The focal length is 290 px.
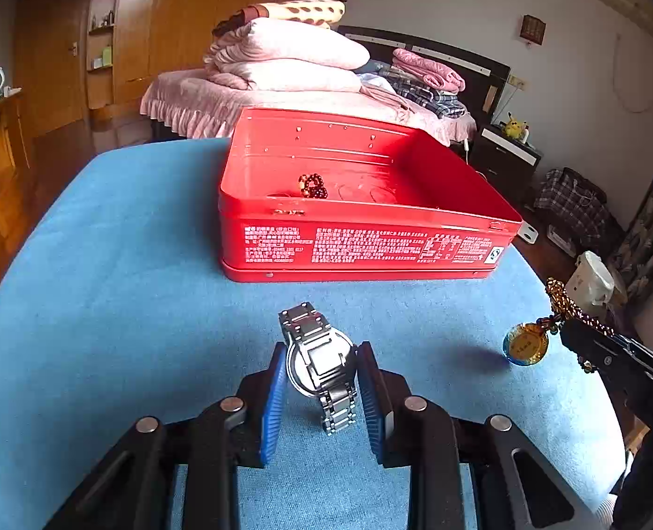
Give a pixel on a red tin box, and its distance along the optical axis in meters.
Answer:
[369, 248], 0.192 meters

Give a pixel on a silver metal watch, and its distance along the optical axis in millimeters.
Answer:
(319, 364), 110 millimeters

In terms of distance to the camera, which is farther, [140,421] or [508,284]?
[508,284]

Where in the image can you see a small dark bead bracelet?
(312,186)

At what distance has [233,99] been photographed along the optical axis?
2.950 feet

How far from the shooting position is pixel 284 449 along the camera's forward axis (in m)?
0.119

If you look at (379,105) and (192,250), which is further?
(379,105)

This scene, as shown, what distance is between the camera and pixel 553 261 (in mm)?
1370

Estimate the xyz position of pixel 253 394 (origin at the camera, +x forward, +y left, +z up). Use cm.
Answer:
(8.3, 2.3, -4.1)

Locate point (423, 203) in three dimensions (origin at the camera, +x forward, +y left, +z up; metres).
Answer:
(0.332, -0.118, 0.075)

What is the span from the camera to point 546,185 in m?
1.578

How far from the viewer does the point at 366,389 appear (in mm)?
94

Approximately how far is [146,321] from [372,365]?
5.67 inches

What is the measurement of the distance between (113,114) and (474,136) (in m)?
3.460

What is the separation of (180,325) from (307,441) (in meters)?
0.102

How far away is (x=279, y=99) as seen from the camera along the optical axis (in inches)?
34.01

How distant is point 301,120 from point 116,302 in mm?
291

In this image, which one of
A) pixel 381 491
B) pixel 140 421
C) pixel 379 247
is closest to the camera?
pixel 140 421

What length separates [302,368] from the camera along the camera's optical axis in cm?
11.1

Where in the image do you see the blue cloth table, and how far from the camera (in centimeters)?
[112,308], 15.5 centimeters

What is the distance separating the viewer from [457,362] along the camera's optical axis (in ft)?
0.569
